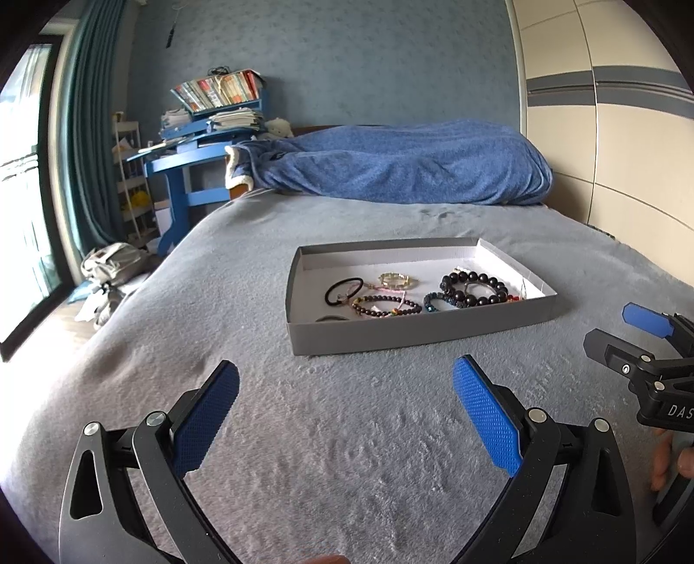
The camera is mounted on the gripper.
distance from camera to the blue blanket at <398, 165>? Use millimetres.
944 mm

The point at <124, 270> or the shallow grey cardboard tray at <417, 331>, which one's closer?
the shallow grey cardboard tray at <417, 331>

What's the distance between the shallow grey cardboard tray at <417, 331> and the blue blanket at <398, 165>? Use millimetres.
889 mm

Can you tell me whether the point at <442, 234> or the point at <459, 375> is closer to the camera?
the point at <459, 375>

